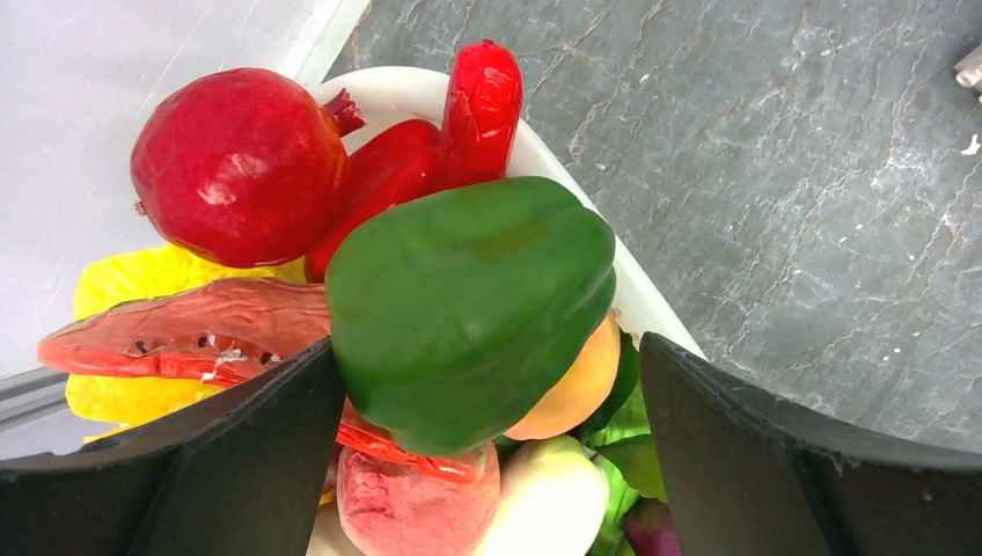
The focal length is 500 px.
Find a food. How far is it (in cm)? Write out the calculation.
Pixel: (413, 514)
Opposite edges: (338, 505), (498, 498)
Span in the image = √((498 − 338)² + (505 − 498)²) = 160 px
Actual span ≈ 6.5 cm
Distance from the camera = focal length × actual span ÷ span in the image = 500 × 6.5 ÷ 160 = 20.3 cm
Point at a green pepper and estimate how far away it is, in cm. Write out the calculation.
Pixel: (471, 283)
Opposite edges: (336, 360), (611, 268)
Span in the image = √((611 − 336)² + (360 − 268)²) = 290 px
Actual span ≈ 8.2 cm
Distance from the camera = focal length × actual span ÷ span in the image = 500 × 8.2 ÷ 290 = 14.1 cm
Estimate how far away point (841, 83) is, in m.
0.28
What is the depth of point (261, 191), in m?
0.17
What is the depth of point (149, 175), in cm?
16.7
